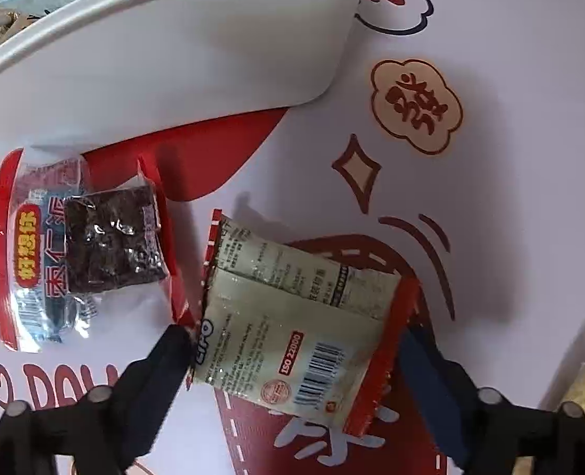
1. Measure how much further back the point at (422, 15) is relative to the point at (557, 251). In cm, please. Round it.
2 centimetres
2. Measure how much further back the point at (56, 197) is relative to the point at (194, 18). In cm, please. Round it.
5 centimetres
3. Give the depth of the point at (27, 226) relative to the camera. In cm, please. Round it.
10 centimetres
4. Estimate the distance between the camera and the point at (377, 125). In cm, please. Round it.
14 centimetres
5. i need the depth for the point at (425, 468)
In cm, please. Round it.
11 centimetres
